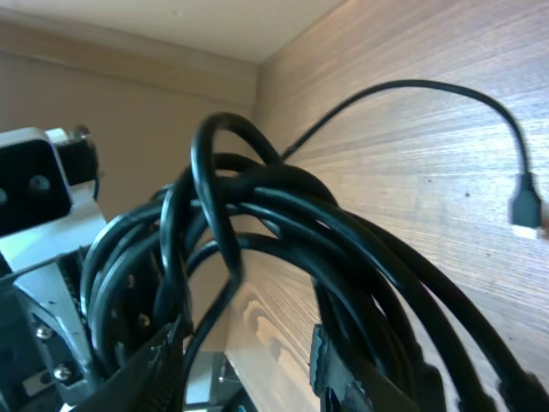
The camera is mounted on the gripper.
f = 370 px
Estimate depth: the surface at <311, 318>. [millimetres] 615 mm, roughly.
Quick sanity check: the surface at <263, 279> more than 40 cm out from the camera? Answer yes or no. Yes.
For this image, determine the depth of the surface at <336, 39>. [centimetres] It's 62.5 cm away.
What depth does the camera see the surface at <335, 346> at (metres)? About 0.079 m from the camera.
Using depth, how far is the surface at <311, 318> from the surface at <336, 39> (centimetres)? The distance is about 46.6 cm.
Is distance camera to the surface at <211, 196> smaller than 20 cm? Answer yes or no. Yes.
